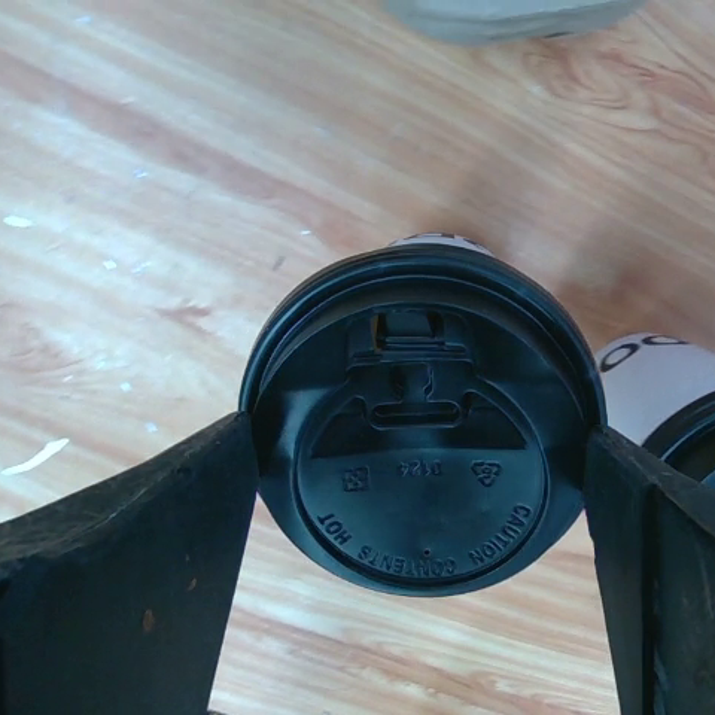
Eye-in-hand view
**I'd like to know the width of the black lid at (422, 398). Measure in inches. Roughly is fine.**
3 inches

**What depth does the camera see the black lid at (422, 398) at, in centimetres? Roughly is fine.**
14 centimetres

